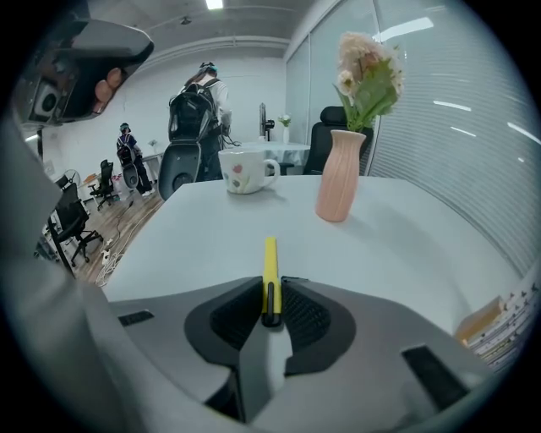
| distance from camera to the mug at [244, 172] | 23.9 cm |
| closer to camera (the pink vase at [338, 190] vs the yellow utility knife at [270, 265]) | the yellow utility knife |
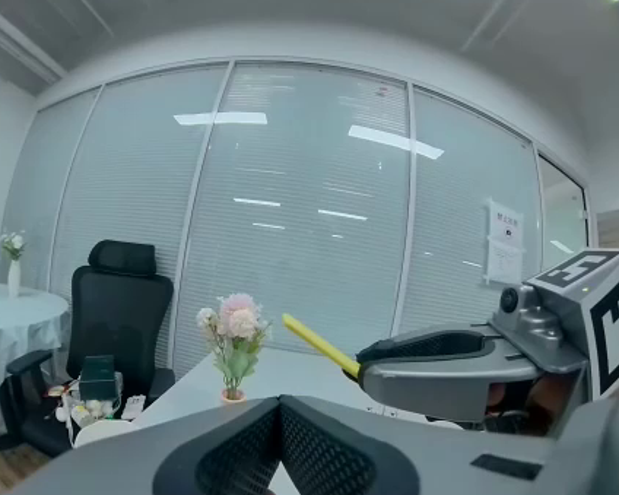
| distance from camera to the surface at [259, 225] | 105.5 cm |
